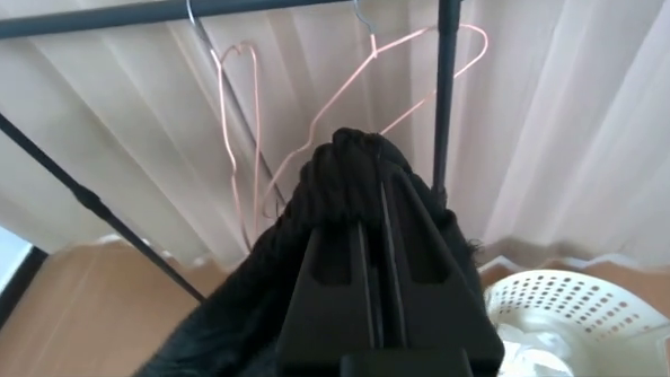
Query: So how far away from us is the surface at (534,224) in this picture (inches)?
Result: 43.5 inches
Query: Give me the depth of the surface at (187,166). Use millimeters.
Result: 1026 millimeters
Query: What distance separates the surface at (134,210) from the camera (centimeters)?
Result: 127.6 centimeters
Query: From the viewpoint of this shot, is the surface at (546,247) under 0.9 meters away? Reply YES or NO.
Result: NO
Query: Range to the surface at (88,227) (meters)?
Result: 1.505 meters
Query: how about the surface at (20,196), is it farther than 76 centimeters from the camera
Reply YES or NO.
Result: YES
